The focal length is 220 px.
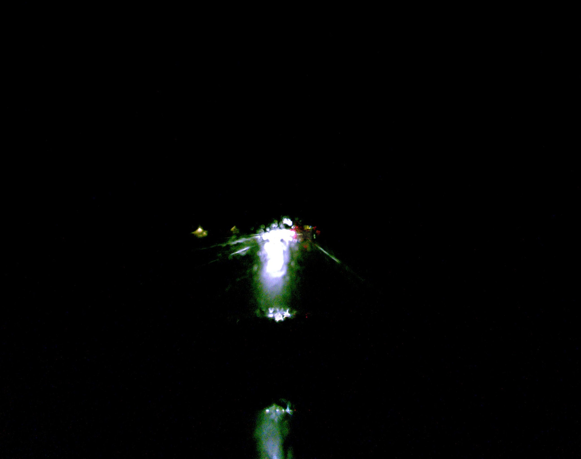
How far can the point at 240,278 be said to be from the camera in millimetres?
6839

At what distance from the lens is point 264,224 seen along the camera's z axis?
77.8m

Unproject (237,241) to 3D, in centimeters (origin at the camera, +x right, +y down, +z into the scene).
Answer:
(-723, 165, 2756)

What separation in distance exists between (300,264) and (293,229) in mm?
17913

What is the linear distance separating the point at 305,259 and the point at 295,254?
78.9 inches

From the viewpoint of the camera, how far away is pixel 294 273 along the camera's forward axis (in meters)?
7.33

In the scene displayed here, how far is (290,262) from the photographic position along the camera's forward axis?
32.1 feet

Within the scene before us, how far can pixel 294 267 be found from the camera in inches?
330

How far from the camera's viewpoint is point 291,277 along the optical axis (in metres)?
6.95

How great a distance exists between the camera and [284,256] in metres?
11.6

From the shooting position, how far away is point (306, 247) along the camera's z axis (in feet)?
87.2

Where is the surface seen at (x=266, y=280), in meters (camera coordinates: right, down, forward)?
(-0.89, 1.61, 6.82)

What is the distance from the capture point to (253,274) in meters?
7.18

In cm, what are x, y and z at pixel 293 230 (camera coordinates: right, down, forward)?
(-8, 32, 2659)
